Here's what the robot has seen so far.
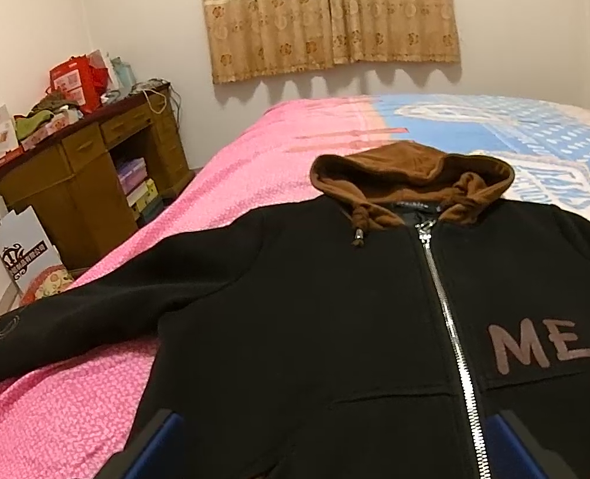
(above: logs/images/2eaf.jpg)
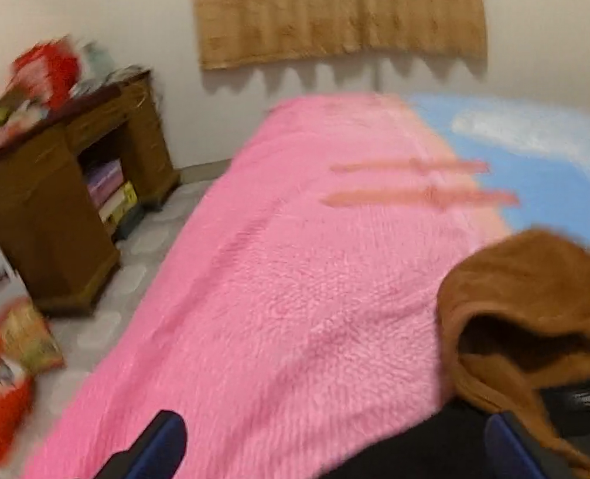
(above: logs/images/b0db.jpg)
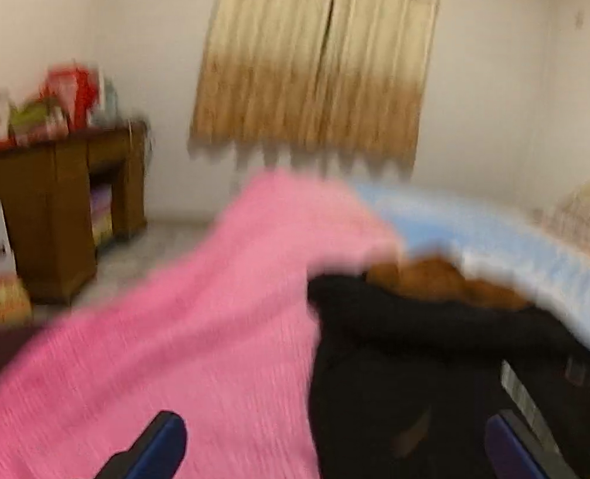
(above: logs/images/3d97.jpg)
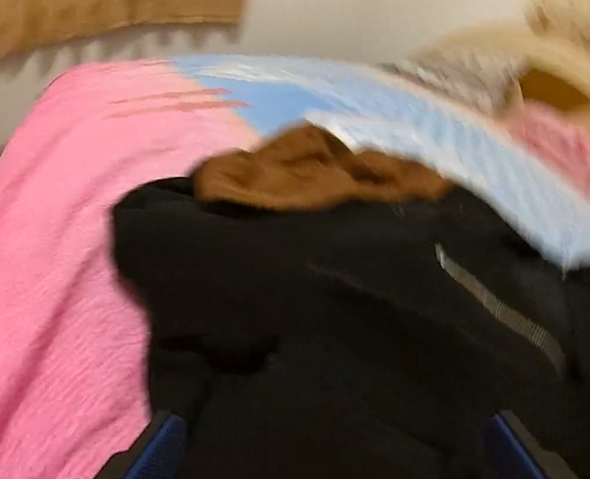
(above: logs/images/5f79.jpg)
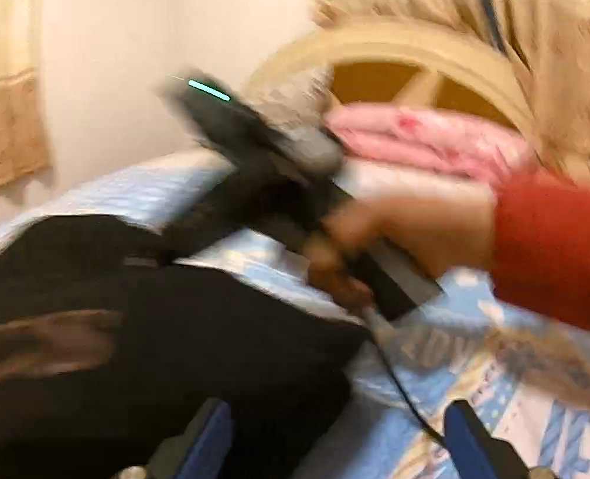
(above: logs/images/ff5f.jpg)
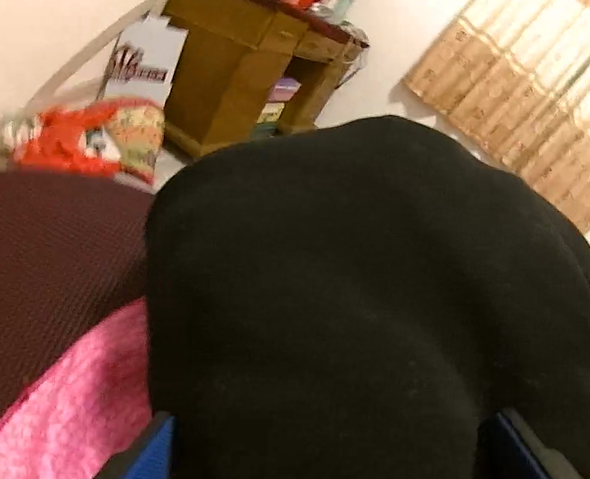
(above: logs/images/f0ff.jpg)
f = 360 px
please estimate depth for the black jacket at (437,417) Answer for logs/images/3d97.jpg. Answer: roughly 0.275 metres
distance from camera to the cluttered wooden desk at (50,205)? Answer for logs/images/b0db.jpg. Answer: roughly 1.060 metres
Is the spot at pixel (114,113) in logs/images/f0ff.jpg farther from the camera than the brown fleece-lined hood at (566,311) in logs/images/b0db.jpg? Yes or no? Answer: yes
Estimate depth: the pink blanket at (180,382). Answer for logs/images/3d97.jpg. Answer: roughly 0.284 metres
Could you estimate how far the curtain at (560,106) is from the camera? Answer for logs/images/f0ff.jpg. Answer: roughly 1.466 metres
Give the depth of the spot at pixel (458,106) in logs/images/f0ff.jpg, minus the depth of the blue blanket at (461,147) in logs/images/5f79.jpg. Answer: 1.042 metres
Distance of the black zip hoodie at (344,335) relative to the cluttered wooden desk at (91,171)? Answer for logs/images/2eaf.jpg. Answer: roughly 1.530 metres
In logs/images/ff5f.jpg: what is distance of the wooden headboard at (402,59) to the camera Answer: roughly 1.249 metres
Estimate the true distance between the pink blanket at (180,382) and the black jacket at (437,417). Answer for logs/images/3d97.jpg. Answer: roughly 0.234 metres
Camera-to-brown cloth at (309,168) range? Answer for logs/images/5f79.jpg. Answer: roughly 0.356 metres
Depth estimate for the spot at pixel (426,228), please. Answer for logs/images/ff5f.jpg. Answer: roughly 0.221 metres
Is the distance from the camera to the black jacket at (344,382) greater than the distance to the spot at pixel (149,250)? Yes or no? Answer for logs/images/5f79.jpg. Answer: no
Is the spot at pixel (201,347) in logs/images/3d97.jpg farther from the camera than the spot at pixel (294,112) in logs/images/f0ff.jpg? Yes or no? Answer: no
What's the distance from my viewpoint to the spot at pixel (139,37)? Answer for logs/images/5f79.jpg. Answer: roughly 1.605 metres
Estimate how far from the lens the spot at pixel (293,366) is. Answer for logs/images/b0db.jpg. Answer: roughly 0.242 metres
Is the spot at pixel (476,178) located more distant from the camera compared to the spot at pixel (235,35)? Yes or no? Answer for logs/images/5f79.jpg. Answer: no
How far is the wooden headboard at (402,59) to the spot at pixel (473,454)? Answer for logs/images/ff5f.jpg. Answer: roughly 1.453 metres
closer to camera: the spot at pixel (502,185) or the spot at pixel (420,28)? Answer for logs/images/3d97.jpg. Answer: the spot at pixel (420,28)
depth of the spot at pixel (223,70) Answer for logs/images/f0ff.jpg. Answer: roughly 1.179 metres
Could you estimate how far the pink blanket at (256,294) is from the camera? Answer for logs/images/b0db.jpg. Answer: roughly 0.315 metres
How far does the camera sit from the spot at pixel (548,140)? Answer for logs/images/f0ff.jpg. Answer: roughly 1.561 metres
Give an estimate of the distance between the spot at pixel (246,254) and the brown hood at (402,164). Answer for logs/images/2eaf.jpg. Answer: roughly 0.282 metres
